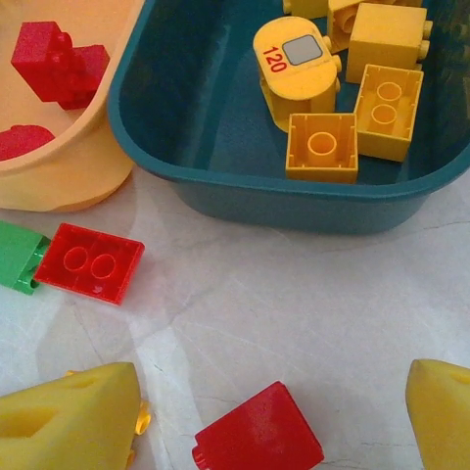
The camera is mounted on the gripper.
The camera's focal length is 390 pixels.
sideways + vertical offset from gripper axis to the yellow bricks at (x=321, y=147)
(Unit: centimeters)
2.4cm right; 3.0cm up

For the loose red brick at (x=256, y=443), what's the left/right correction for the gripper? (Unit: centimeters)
0.5cm left

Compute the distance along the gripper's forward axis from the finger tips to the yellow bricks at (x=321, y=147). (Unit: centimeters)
about 11.4cm

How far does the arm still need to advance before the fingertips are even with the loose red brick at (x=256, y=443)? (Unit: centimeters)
about 2.5cm

